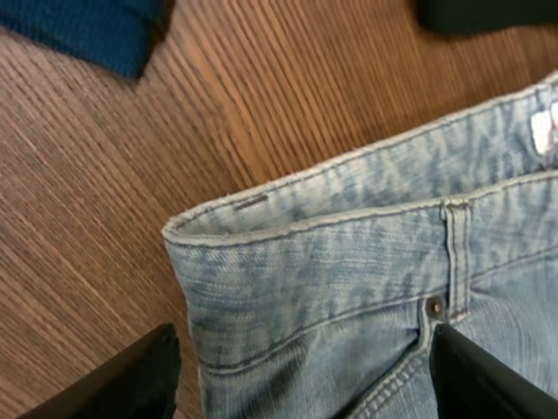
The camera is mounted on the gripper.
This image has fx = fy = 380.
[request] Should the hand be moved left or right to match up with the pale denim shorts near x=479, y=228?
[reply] Right
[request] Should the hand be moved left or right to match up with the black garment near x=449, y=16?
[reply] Right
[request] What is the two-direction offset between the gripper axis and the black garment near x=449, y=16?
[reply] Right by 55 mm; up by 76 mm
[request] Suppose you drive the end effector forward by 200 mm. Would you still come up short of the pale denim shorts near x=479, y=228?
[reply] Nope
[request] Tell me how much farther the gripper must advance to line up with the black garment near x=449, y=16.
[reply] 91 mm
